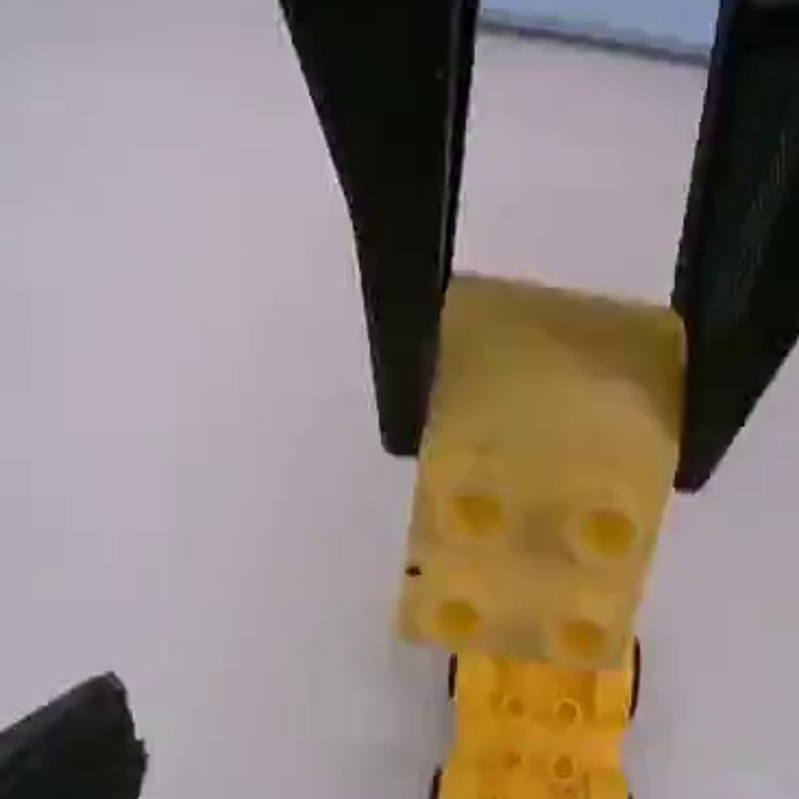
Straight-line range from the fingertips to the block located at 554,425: three centimetres.
